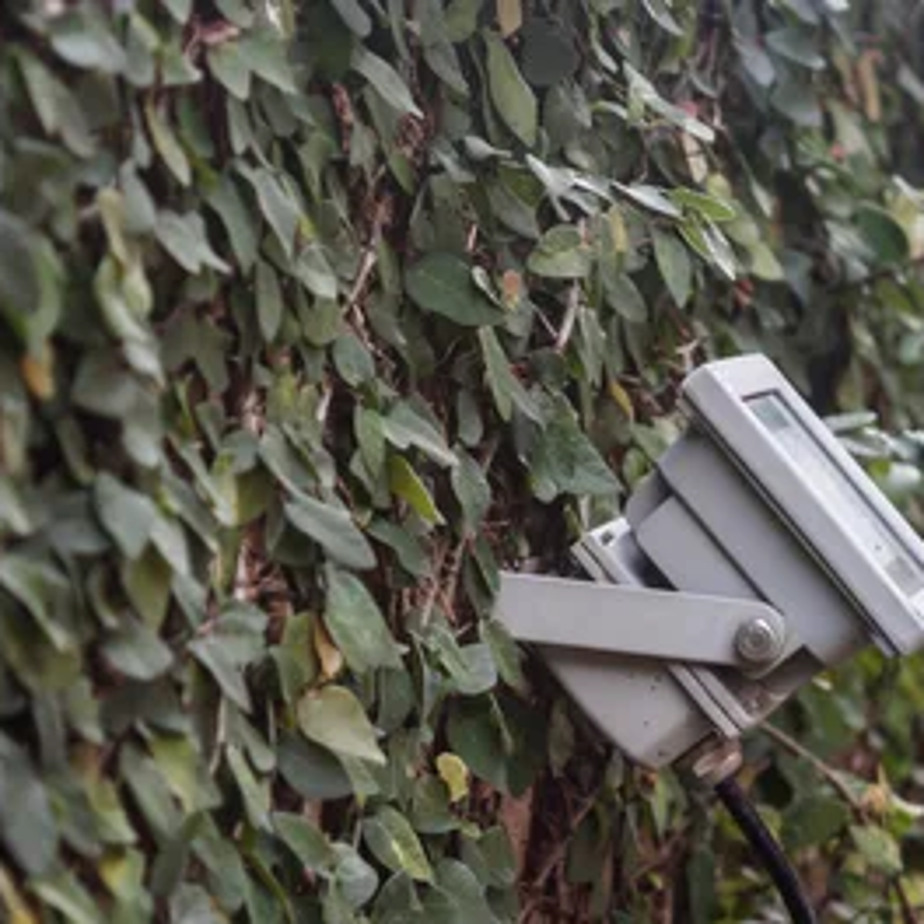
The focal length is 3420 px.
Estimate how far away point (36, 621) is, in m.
1.115
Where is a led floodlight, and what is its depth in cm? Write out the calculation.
Location: (729, 575)
Opposite edges: (558, 680), (873, 484)
Size in the image = sqrt((873 - 558)^2 + (680 - 484)^2) = 371 px
True size ≈ 14.7 cm
Distance = focal length * true size / size in the image = 3420 * 14.7 / 371 = 135.5 cm
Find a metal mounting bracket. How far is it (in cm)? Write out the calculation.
Location: (642, 621)
Opposite edges: (498, 603), (782, 638)
Size in the image = sqrt((782 - 498)^2 + (638 - 603)^2) = 286 px
True size ≈ 11.3 cm
Distance = focal length * true size / size in the image = 3420 * 11.3 / 286 = 135.1 cm
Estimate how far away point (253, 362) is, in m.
1.234
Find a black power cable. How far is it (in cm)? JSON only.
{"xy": [792, 904], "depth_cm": 144.2}
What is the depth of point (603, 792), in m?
1.445
